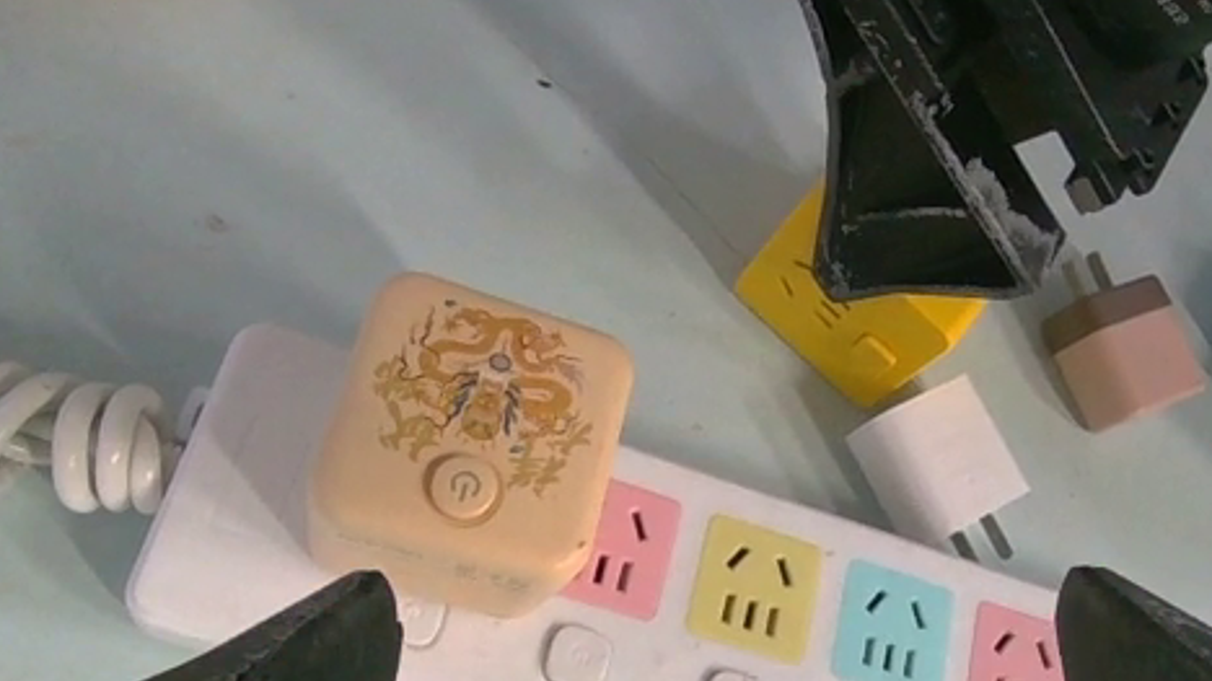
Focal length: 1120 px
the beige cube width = 55 millimetres.
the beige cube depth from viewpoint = 222 millimetres.
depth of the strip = 299 millimetres.
